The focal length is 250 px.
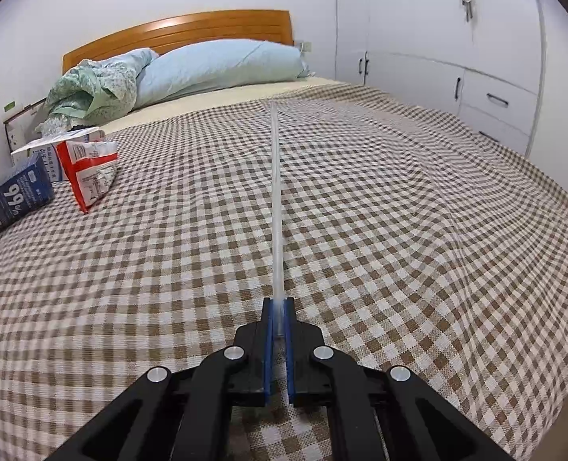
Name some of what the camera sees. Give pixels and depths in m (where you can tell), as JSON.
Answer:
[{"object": "blue carton", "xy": [15, 195]}, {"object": "long clear straw", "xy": [276, 201]}, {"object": "white carton", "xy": [53, 146]}, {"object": "wrapper", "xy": [91, 169], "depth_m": 0.192}]

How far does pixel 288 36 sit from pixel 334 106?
1.461m

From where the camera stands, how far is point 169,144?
13.28 inches

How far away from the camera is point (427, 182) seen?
0.767 ft

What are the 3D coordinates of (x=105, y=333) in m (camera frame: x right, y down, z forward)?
(-0.095, 0.053, 0.096)

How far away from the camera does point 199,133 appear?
1.233 feet

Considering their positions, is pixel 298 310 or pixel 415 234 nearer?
pixel 298 310

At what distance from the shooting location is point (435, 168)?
0.268 m

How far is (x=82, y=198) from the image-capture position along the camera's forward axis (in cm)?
18.4

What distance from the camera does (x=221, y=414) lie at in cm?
5.1

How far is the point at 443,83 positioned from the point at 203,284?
143.3 centimetres

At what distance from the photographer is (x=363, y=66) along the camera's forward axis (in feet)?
4.761

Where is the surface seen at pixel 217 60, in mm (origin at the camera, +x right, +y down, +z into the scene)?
(-300, -789, 907)

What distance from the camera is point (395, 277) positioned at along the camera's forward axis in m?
0.133

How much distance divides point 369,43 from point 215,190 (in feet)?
5.962

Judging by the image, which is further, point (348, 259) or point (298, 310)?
point (348, 259)

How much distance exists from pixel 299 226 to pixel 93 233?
6.82 inches

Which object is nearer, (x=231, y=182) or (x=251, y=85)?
(x=231, y=182)
